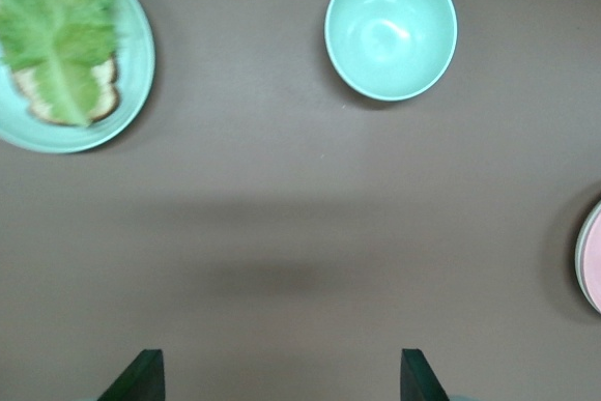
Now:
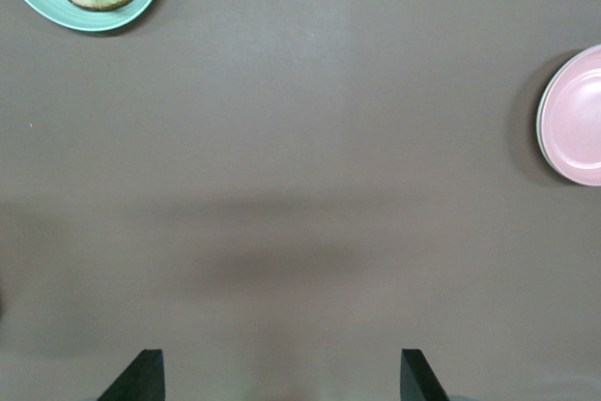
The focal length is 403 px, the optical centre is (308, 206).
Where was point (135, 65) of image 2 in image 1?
[109, 187]
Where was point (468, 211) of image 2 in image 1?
[496, 352]
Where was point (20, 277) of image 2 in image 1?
out of view
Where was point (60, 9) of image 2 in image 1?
[19, 125]
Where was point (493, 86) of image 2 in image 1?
[526, 214]
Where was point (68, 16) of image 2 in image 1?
[30, 132]
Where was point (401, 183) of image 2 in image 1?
[420, 322]
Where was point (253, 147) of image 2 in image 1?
[248, 282]
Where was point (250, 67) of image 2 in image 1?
[247, 192]
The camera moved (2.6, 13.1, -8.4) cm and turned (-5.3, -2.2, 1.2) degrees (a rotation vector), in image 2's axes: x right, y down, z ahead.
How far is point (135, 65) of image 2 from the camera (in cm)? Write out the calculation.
Same point in image 1: (109, 187)
Lens distortion: small
Without the rotation = (109, 187) rotated by (5.3, 2.2, -1.2) degrees = (126, 154)
Shift in y = 154 - 65 = 89 px
Pixels from centre = 154 - 206 = -52 px
Depth = (focal length * move down - pixels from centre * move ahead) / shift = (403 * 13.1 - (-52) * (-8.4)) / 89 = (5279.3 - 436.8) / 89 = 4842.5 / 89 = 54.4 cm
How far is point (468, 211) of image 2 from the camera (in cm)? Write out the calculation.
Same point in image 1: (496, 352)
Lens distortion: small
Without the rotation = (496, 352) rotated by (5.3, 2.2, -1.2) degrees = (512, 309)
Shift in y = 309 - 211 = 98 px
Pixels from centre = 309 - 206 = 103 px
Depth = (focal length * move down - pixels from centre * move ahead) / shift = (403 * 13.1 - 103 * (-8.4)) / 98 = (5279.3 - (-865.2)) / 98 = 6144.5 / 98 = 62.7 cm
